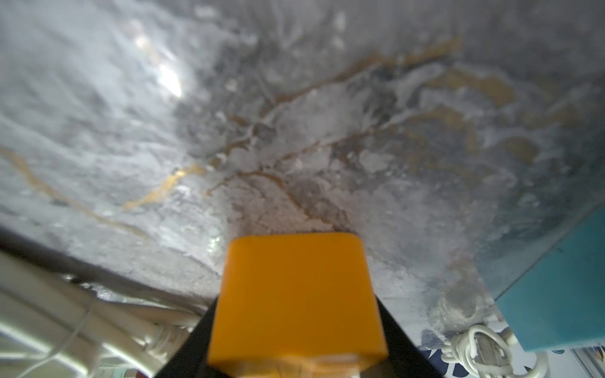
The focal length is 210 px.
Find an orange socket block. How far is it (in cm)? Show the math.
Pixel: (297, 319)
Edges: (216, 307), (376, 304)
Size in the image = sqrt((376 - 216)^2 + (307 - 304)^2) = 160 px
Actual size ≈ 4.7 cm
Depth = focal length * actual size / size in the image = 210 * 4.7 / 160 = 6.2 cm
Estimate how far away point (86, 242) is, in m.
0.069
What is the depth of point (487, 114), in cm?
4.2
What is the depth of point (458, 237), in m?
0.079
